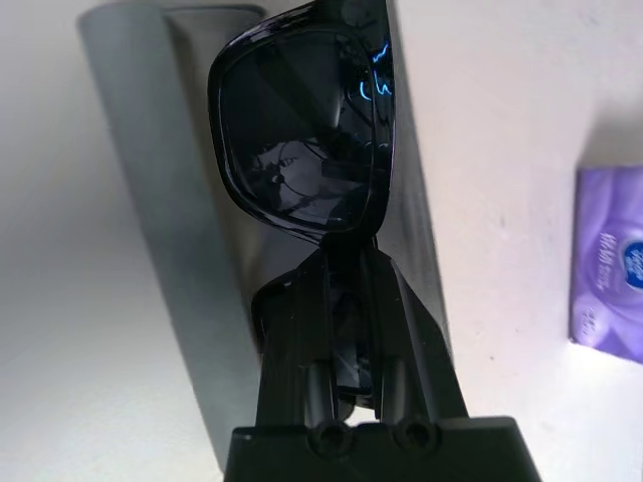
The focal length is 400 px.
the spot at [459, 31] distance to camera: 20.8 centimeters
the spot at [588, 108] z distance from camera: 26.4 centimeters
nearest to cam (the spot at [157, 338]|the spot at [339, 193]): The spot at [339, 193]
